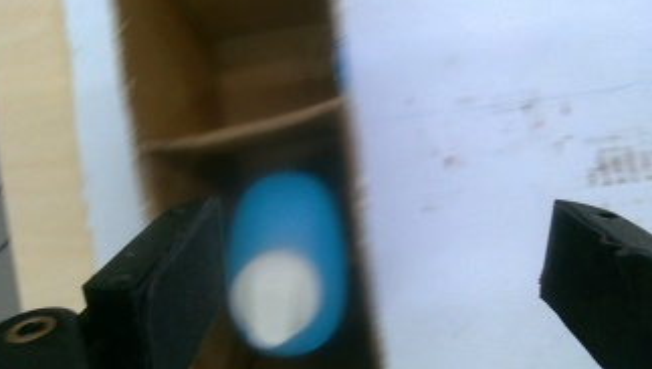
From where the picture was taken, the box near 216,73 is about 34.6 centimeters away.
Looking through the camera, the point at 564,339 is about 35.4 centimeters away.
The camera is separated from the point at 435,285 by 35.8 centimeters.
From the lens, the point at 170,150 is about 21.7 centimeters away.
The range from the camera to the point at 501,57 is 35.1 centimeters.
